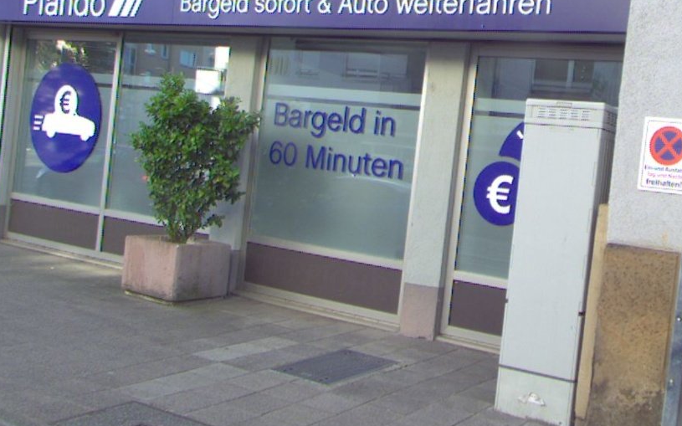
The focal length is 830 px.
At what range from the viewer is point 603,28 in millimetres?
5583

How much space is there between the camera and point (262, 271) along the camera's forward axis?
8037mm

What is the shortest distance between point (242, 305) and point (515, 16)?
3646 mm

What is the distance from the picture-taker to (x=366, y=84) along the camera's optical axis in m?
10.1

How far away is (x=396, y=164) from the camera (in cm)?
720

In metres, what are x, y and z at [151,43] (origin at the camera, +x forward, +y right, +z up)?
(10.28, -2.24, 1.95)

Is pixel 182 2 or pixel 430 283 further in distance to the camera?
pixel 182 2

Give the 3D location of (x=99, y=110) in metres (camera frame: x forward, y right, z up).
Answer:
(9.45, -2.59, 1.08)

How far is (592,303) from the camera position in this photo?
184 inches

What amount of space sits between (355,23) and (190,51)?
171 inches

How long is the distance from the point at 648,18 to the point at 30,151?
8018mm

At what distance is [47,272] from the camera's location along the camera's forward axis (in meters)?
8.69

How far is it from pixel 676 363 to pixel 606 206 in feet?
3.25

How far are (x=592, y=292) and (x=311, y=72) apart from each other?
4764mm

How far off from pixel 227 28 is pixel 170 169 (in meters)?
1.37

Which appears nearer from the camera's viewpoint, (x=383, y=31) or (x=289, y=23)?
(x=383, y=31)

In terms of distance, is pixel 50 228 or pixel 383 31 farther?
pixel 50 228

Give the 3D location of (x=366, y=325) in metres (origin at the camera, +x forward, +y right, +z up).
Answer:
(7.25, 0.23, -0.94)

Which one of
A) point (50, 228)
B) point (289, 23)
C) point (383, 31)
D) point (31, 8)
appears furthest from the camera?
point (50, 228)

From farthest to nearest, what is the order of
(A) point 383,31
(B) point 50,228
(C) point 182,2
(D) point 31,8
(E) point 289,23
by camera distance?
(B) point 50,228 > (D) point 31,8 > (C) point 182,2 > (E) point 289,23 > (A) point 383,31

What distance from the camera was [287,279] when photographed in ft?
25.7

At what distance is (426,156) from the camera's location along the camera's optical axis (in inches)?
273

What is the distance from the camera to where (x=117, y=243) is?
9.20 m
